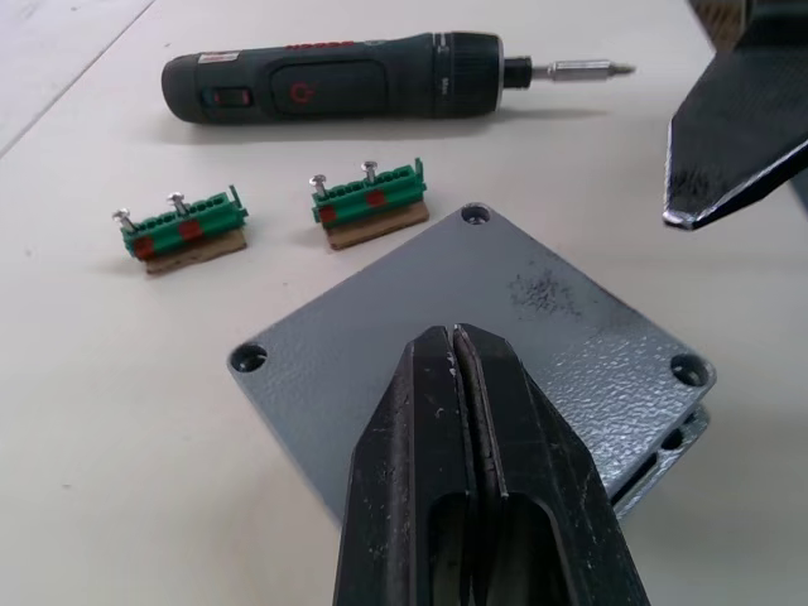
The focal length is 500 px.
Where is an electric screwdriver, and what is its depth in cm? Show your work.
Pixel: (452, 75)
Edges: (162, 83), (632, 69)
Size in the image = √((632 − 162)² + (83 − 69)²) = 470 px
Actual size ≈ 23.9 cm
Distance = focal length × actual size / size in the image = 500 × 23.9 / 470 = 25.4 cm
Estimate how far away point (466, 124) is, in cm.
25.6
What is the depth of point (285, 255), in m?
0.206
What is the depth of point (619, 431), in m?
0.096
